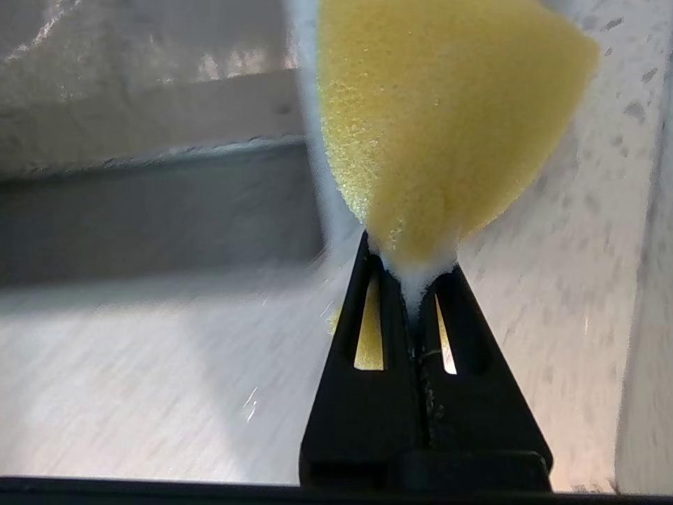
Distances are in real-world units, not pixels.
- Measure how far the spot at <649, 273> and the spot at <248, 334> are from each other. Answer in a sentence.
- My estimate is 12.7 centimetres.
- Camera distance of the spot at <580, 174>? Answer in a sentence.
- It's roughly 12.0 centimetres from the lens.
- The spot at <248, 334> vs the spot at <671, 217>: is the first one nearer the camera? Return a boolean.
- False
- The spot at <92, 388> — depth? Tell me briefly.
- 15.8 centimetres.
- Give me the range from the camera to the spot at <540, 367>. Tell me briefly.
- Somewhere near 14.2 centimetres.
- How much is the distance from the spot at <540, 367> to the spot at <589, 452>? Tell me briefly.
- Looks like 4.4 centimetres.
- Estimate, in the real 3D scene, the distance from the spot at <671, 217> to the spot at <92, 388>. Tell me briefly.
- 19.1 centimetres or so.
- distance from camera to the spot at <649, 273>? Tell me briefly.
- Approximately 12.7 centimetres.
